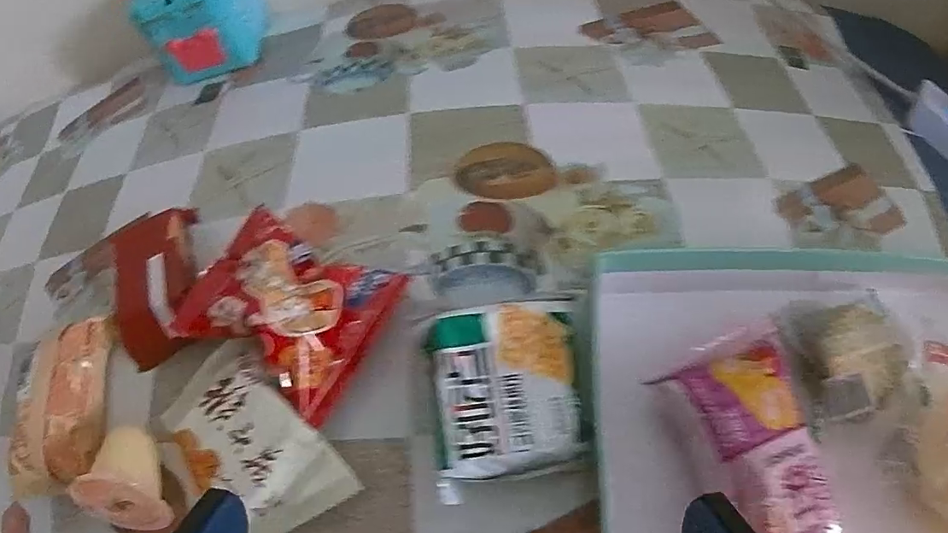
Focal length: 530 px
the pink packet at (x=738, y=391) z-depth (inches):
6.7
the green packet at (x=505, y=387) z-depth (inches):
7.5
the green packet at (x=505, y=387) est. width (inches):
2.0
